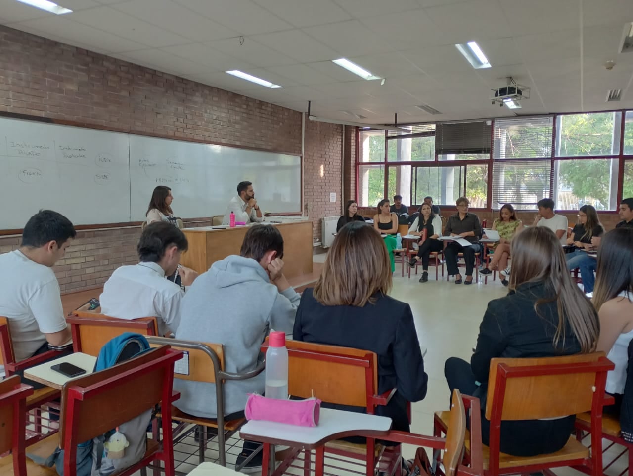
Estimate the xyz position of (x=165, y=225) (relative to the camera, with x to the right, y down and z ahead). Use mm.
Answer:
(-805, -66, 2459)

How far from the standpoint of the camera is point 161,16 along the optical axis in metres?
4.38

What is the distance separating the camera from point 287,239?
5.88 m

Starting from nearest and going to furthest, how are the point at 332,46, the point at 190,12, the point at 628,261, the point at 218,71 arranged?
the point at 628,261 < the point at 190,12 < the point at 332,46 < the point at 218,71

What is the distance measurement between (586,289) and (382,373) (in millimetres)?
4974

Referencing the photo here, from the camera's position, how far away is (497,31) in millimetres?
4664

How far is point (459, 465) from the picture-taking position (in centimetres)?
102

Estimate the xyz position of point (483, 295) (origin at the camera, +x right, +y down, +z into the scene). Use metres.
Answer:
(2.26, 0.78, 6.21)

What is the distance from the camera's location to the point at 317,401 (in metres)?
1.28

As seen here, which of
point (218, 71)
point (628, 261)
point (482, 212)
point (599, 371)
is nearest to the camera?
point (599, 371)

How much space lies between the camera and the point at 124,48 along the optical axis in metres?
5.35

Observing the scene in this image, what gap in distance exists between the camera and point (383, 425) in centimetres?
130

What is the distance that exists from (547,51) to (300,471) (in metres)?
5.27

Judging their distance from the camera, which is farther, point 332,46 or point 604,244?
point 332,46

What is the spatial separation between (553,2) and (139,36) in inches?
160

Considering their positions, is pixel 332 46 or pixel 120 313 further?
pixel 332 46

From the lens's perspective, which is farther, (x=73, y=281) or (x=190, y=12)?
(x=73, y=281)

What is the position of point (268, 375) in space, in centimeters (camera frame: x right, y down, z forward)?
(-16, 45, 151)

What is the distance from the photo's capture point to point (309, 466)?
1.78m

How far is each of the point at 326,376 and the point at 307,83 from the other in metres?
6.07

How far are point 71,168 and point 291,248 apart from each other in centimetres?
277

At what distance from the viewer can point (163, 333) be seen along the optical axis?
2.24 metres

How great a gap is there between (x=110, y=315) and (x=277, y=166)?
22.6 ft
